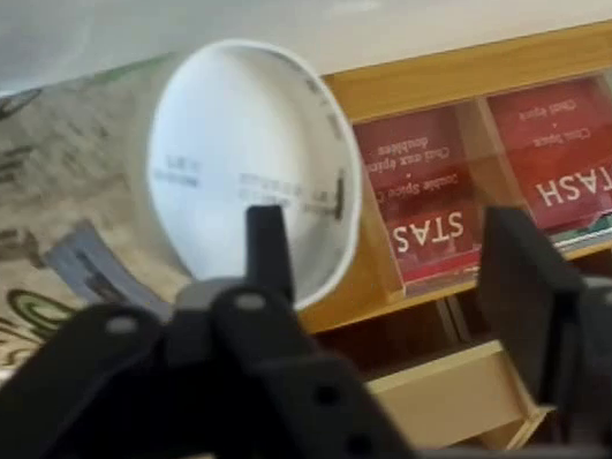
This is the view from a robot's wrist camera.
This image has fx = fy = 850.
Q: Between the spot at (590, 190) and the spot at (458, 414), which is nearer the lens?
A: The spot at (590, 190), I think.
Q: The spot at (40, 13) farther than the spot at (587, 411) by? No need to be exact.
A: Looks like 104 millimeters.
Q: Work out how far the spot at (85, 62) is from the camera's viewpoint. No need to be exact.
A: Its depth is about 267 millimeters.
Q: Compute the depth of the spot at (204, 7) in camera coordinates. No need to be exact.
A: Approximately 253 millimeters.
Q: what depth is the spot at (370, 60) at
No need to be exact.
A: 357 millimeters or so.
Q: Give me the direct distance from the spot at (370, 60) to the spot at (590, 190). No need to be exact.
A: About 112 millimeters apart.
